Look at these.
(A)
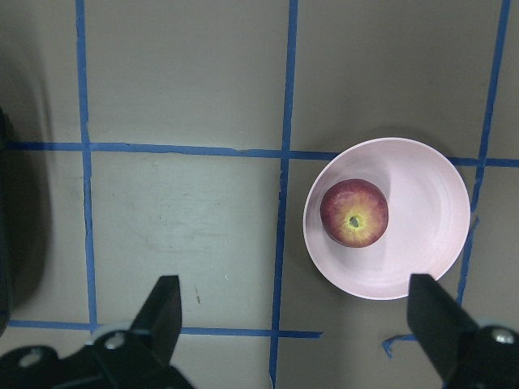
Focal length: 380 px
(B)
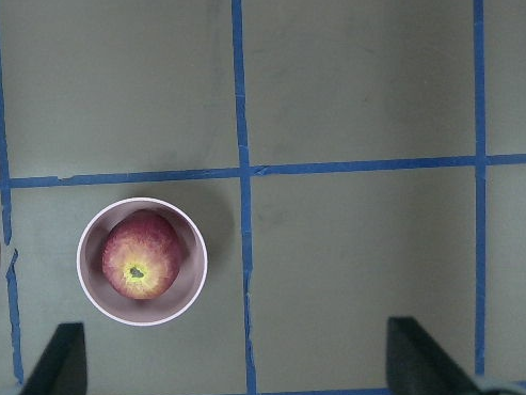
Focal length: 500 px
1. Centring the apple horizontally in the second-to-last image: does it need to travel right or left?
left
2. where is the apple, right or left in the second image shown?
left
